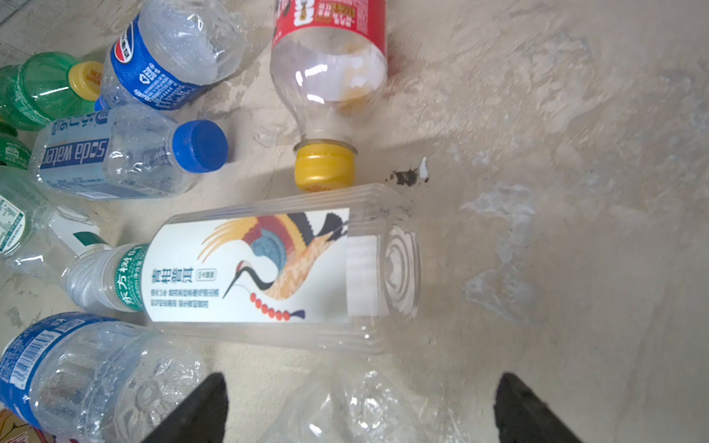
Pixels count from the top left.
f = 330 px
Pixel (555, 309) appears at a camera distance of 140 millimetres.
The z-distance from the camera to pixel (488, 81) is 169 millimetres.
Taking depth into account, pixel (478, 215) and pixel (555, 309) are 49 millimetres apart.
